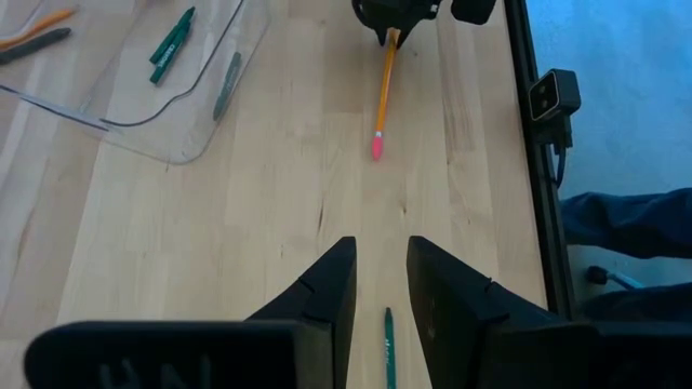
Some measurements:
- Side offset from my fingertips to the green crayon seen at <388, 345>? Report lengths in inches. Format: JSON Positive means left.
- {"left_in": -1.0}
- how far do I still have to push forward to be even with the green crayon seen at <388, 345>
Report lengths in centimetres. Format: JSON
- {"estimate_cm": 16.7}
